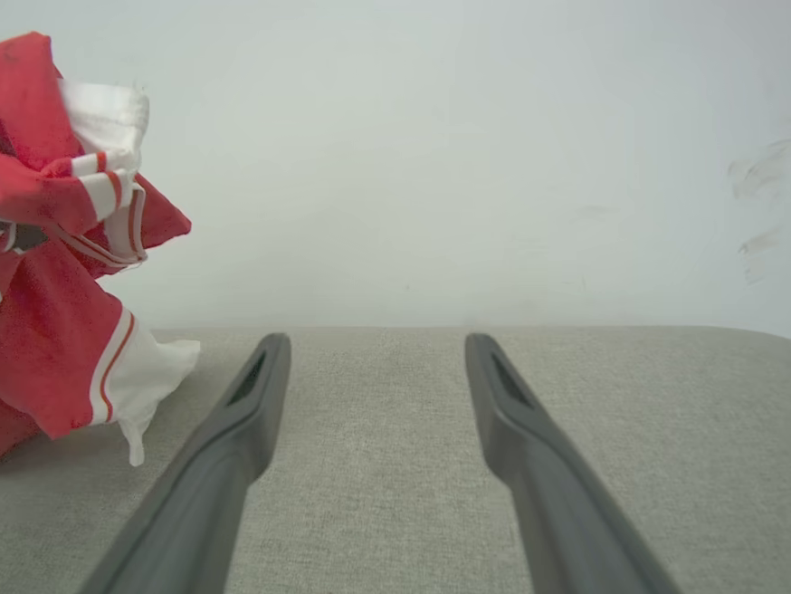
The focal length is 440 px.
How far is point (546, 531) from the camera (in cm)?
6.6
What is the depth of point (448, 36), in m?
0.476
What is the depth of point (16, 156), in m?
0.186
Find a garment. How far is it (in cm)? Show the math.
Location: (20, 272)
Edge pixels: (10, 39), (79, 426)
Apparent span = sqrt((79 - 10)^2 + (426 - 39)^2) = 393 px
True span: about 20.7 cm
Distance from the camera = focal length * true span / apparent span = 440 * 20.7 / 393 = 23.2 cm
